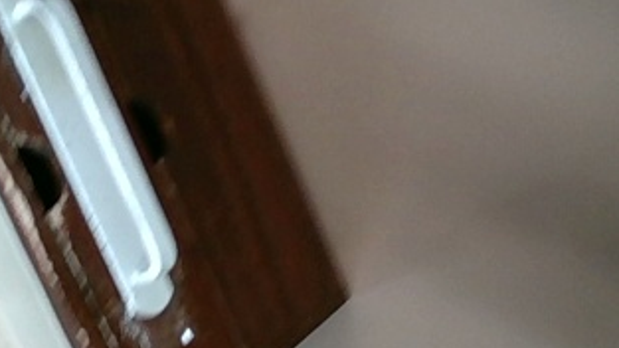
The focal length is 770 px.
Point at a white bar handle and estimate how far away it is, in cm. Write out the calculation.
Location: (40, 24)
Opposite edges: (56, 151), (123, 121)
Size in pixels = sqrt((123 - 56)^2 + (151 - 121)^2) = 73 px
Physical size ≈ 4.0 cm
Depth = focal length * physical size / size in pixels = 770 * 4.0 / 73 = 42.2 cm
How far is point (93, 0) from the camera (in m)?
0.461
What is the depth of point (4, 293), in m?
0.410
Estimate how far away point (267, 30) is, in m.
0.526
